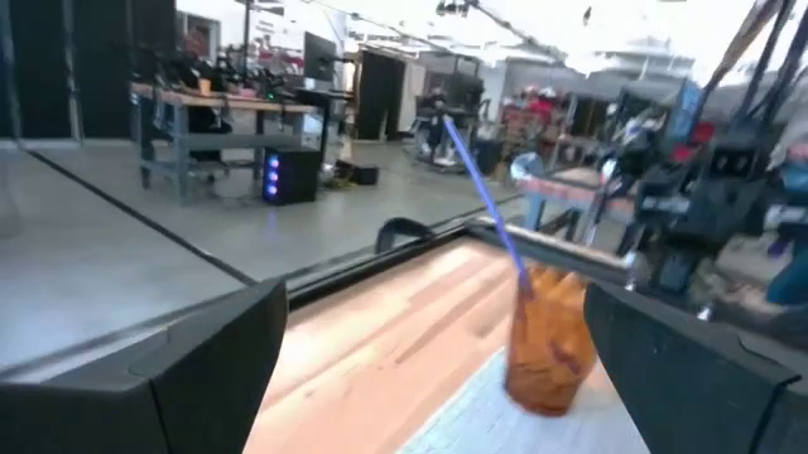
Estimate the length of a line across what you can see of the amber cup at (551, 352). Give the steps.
Physical span ≈ 13.8 cm
Edge pixels: (545, 415), (561, 271)
Span in pixels = √((561 − 545)² + (415 − 271)²) = 145 px
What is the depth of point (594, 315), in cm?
10.4
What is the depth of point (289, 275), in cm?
250.2
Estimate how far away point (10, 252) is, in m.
2.208
